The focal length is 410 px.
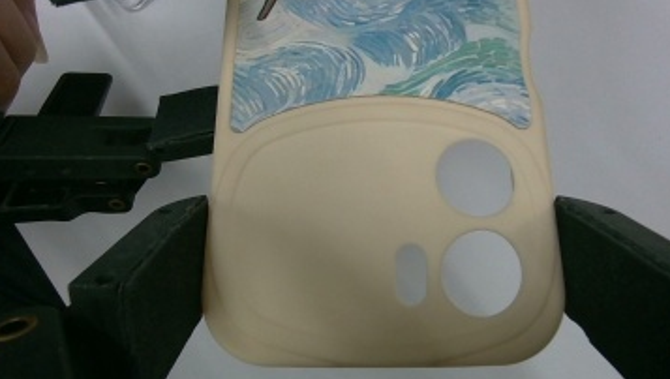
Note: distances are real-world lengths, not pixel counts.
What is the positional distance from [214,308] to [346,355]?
28 millimetres

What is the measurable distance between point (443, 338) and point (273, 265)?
3.6 cm

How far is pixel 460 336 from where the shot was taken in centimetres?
7.7

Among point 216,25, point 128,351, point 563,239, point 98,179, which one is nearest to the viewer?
point 128,351

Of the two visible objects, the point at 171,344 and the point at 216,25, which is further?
the point at 216,25

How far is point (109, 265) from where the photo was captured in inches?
2.49

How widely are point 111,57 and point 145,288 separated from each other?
245 millimetres

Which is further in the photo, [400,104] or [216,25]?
[216,25]

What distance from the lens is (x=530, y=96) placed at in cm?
8.7

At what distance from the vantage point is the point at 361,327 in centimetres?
7.9

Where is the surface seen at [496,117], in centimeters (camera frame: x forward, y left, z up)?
(8.5, -3.4, 1.5)

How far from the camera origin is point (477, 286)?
215 mm

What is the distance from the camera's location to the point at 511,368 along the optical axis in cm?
20.9

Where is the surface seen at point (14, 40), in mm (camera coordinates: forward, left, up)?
(143, 111, 52)

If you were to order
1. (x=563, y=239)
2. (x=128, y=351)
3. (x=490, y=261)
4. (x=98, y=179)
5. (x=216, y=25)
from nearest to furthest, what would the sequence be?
(x=128, y=351) < (x=563, y=239) < (x=98, y=179) < (x=490, y=261) < (x=216, y=25)

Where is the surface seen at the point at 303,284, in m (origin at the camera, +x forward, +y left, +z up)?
(0.081, 0.006, -0.019)

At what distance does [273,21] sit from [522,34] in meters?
0.057

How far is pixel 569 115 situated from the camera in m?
0.216

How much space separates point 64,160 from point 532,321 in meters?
0.135

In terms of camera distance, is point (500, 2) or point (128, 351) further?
point (500, 2)

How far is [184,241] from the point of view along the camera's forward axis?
7.6 centimetres

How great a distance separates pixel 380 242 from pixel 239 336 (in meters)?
0.034

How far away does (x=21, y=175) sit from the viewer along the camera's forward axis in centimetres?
12.7
